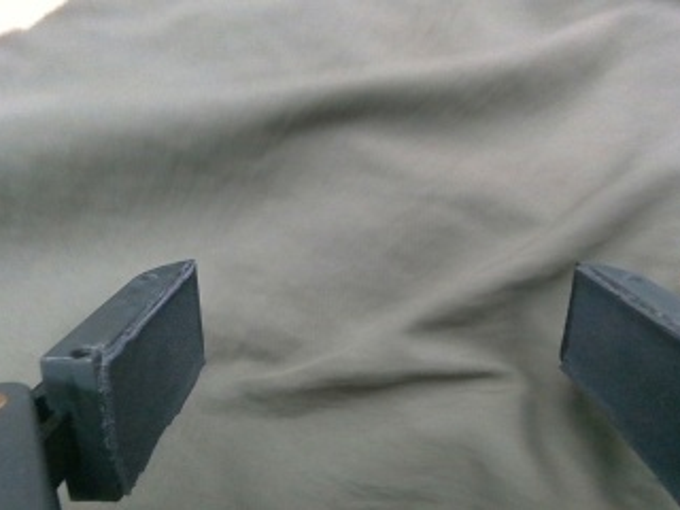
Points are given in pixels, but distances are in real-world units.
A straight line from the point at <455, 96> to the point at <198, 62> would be 0.112m long.
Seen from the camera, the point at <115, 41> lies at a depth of 0.213m.
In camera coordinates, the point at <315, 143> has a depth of 0.172m.
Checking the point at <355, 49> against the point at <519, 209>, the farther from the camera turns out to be the point at <355, 49>.
